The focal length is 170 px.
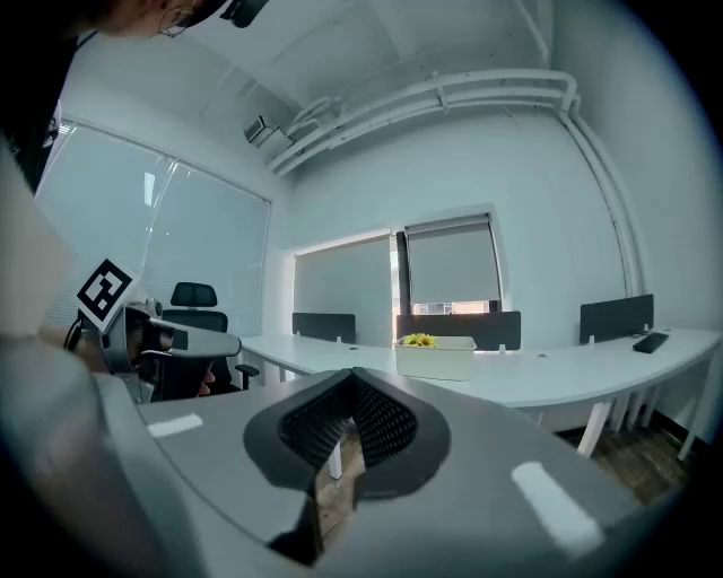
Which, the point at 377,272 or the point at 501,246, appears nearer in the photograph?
the point at 501,246

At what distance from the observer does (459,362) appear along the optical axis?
58.8 cm

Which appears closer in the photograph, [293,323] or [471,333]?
[471,333]

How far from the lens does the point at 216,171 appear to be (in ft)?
4.198

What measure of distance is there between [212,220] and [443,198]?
208.1 centimetres

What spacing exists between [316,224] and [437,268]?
1.288 metres

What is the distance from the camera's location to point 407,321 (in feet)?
3.663

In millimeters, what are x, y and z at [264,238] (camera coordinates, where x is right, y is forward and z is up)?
(-1089, 1806, 549)

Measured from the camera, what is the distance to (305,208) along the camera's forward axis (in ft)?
6.195

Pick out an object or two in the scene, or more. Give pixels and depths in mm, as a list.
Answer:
- flowers [420,338]: 775 mm
- basket [437,358]: 633 mm

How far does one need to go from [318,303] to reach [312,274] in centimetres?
33.1

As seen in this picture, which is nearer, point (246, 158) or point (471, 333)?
point (471, 333)

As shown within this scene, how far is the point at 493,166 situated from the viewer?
94.9 cm

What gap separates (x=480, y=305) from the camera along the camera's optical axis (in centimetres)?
117.8

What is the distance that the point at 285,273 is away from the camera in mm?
1983

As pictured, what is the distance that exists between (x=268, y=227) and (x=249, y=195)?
1.435 feet

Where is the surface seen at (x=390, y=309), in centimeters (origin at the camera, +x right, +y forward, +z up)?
(26.0, 139.4, -19.8)

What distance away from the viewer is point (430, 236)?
134.0cm
